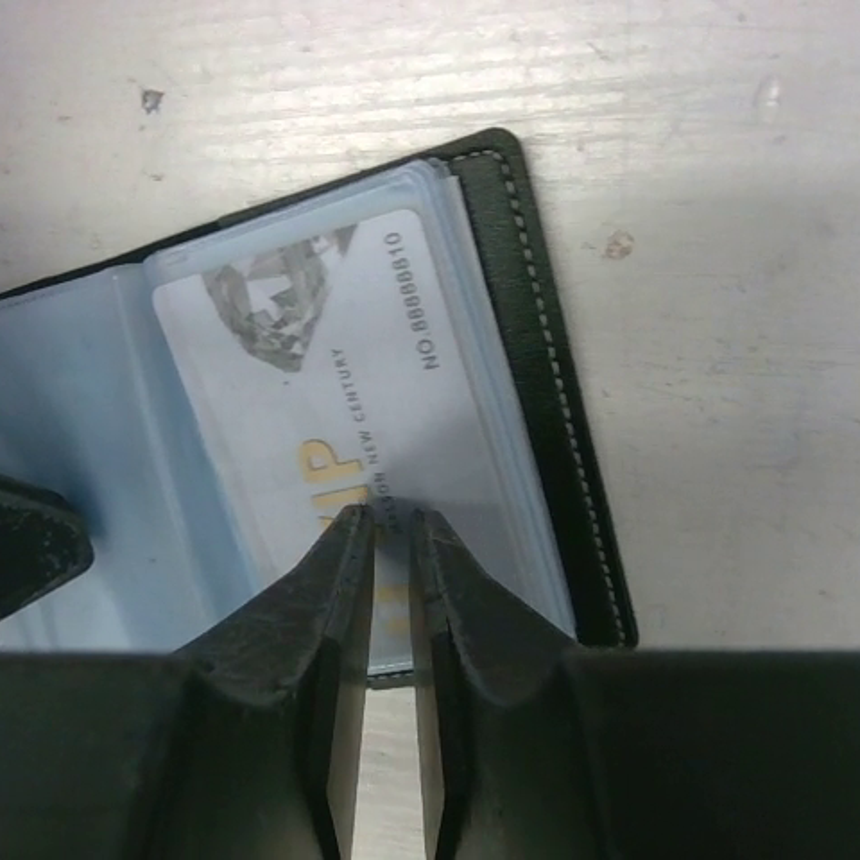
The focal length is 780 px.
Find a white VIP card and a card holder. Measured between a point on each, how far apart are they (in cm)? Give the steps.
White VIP card: pixel (307, 330), depth: about 14.4 cm
Card holder: pixel (486, 162), depth: about 13.4 cm
Gap in the image plane: about 4.3 cm
Depth gap = 14.4 - 13.4 = 1.0 cm
Total distance = sqrt(gap in the image plane^2 + depth gap^2) = sqrt(4.3^2 + 1.0^2) = 4.4 cm
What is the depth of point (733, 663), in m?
0.03
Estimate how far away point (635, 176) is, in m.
0.13
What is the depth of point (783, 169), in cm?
12.8
